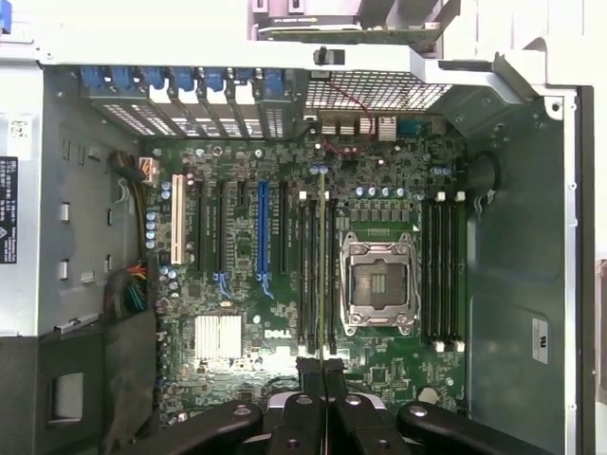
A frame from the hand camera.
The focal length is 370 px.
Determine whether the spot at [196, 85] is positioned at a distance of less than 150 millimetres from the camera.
No
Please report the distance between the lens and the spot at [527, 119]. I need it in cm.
26.9 centimetres, roughly.
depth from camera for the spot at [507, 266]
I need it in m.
Estimated at 0.311 metres.
